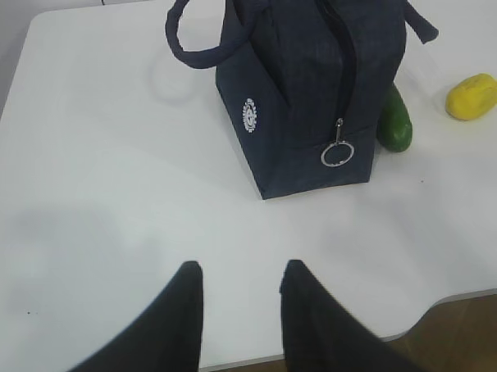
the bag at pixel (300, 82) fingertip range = 9.6 inches
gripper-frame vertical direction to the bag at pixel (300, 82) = up
